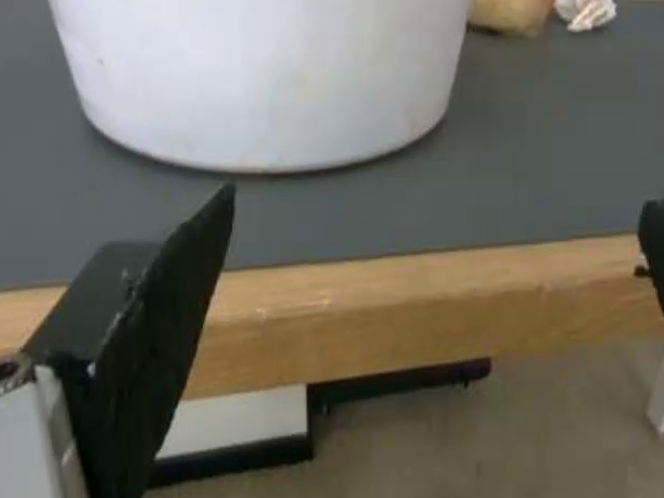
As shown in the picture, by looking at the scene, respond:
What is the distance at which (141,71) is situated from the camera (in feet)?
0.661

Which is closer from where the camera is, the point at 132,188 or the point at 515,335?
the point at 515,335

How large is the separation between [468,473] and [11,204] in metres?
1.040

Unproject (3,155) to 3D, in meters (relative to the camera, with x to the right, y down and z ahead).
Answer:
(-0.138, -0.030, 0.238)

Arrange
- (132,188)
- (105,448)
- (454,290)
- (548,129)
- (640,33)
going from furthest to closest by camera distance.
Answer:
(640,33), (548,129), (132,188), (454,290), (105,448)

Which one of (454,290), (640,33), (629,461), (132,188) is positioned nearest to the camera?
(454,290)

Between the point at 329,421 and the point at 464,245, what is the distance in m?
1.059

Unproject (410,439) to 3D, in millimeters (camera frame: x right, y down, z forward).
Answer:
(175, 314, 1163)

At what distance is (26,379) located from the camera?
79 mm

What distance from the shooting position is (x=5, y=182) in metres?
0.220

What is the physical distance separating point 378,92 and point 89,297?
14.2 cm

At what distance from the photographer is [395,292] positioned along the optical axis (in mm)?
171

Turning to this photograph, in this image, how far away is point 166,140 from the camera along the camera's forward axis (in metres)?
0.215

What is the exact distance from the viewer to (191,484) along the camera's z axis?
1120mm

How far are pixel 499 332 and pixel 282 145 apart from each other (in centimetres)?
9.8

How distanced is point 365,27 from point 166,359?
125 mm

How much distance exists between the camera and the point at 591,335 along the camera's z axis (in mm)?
187

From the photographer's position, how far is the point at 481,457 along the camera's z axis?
3.688 feet

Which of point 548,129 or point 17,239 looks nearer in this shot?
point 17,239

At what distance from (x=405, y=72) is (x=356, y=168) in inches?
1.49

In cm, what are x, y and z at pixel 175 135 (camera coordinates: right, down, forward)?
(-6.0, -3.3, 21.1)

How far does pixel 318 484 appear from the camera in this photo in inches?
43.16

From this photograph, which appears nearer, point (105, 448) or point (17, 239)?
point (105, 448)
